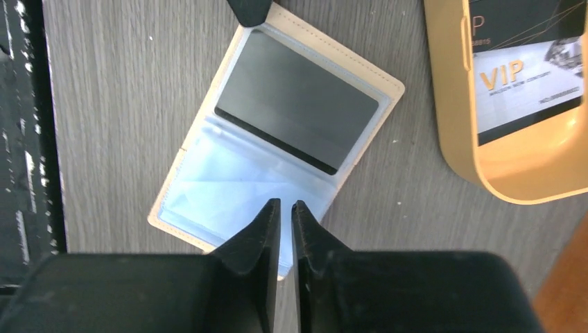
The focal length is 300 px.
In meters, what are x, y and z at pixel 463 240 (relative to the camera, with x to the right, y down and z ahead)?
(0.129, 0.052, 0.222)

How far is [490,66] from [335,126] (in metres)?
0.099

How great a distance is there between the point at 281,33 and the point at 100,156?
5.36 inches

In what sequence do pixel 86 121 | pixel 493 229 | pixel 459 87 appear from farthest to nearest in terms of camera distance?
pixel 493 229 > pixel 86 121 > pixel 459 87

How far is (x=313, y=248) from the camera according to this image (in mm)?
85

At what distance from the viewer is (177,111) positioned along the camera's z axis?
0.184 meters

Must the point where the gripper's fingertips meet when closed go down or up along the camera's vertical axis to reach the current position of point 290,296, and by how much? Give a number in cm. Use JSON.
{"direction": "down", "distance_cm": 7.7}

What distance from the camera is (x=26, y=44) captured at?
169 millimetres

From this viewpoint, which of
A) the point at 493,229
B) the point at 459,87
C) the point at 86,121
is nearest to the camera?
the point at 459,87

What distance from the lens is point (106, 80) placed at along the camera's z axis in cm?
17.7

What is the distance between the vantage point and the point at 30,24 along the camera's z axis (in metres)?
0.167

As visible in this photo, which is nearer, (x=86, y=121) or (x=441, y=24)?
(x=441, y=24)

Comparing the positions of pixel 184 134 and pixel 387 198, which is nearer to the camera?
pixel 184 134

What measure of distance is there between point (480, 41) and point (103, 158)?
0.237 m

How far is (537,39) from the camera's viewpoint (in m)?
0.170

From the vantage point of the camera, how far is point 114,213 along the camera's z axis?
199 mm

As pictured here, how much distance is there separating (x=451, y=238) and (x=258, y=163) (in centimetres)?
15.3

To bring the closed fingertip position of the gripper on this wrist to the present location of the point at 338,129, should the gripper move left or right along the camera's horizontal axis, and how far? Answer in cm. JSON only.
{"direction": "right", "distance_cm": 3.3}

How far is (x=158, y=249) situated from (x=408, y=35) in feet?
0.706

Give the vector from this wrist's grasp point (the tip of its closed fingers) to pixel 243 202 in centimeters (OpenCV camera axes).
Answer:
(-2.7, 0.3, 4.6)

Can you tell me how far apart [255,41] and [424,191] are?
150mm

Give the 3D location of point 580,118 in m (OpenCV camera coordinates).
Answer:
(0.187, -0.033, 0.192)

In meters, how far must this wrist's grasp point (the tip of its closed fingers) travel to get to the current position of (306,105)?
0.069

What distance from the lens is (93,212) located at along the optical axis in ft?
0.651

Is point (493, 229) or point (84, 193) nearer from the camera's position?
point (84, 193)

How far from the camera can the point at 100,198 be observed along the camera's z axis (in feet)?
0.644

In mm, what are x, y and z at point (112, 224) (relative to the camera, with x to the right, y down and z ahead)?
(-120, 37, 201)
